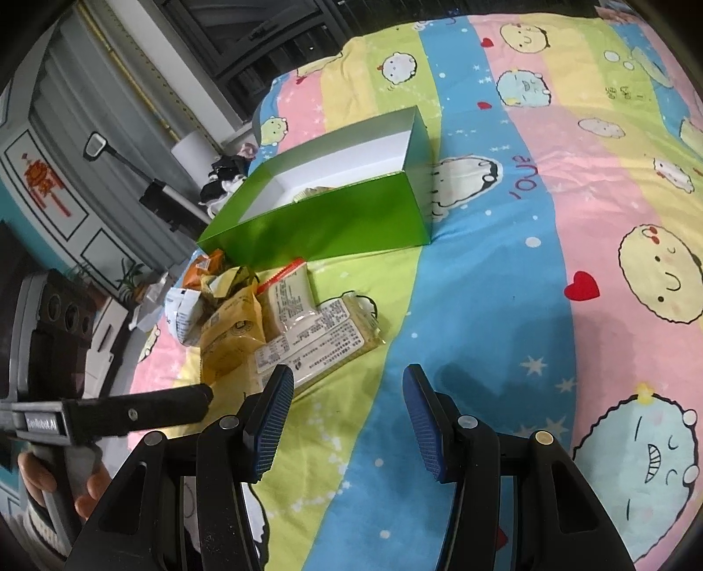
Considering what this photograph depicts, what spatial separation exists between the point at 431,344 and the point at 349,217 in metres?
0.12

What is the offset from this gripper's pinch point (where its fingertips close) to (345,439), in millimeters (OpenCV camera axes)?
(-4, 47, 19)

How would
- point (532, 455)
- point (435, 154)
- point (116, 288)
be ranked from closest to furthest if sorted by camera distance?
point (532, 455), point (435, 154), point (116, 288)

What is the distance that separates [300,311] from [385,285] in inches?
2.89

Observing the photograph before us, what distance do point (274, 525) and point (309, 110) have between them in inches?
26.66

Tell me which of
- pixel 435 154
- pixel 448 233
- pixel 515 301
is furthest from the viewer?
pixel 435 154

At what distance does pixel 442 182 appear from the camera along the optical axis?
26.5cm

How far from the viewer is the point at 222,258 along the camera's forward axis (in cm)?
29.6

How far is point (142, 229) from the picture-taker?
1584mm

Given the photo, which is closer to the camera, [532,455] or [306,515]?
[532,455]

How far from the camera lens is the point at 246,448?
7.0 centimetres

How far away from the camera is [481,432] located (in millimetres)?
69

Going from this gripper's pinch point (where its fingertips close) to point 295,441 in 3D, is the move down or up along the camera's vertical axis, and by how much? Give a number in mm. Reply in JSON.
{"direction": "down", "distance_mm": 57}

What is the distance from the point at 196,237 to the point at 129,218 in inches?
36.97

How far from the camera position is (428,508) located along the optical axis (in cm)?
10.2

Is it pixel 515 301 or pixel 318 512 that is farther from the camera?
pixel 515 301

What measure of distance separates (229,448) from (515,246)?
0.691 ft

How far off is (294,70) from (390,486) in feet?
2.72

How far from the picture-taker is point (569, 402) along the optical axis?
98 mm

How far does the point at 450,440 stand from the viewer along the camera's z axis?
7.0 cm

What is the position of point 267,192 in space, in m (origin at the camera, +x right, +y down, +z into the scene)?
(-0.135, -0.179, 0.409)

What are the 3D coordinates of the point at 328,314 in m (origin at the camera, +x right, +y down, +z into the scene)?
(-0.015, 0.010, 0.199)

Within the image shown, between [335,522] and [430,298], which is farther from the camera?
[430,298]

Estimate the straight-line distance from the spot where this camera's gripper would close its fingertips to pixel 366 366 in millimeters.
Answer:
47

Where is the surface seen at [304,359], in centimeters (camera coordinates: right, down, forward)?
(-3.1, 4.0, 18.2)

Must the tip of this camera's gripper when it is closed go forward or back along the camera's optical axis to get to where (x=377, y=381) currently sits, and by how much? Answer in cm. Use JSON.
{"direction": "forward", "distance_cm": 3.5}

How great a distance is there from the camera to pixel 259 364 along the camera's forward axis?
0.20 metres
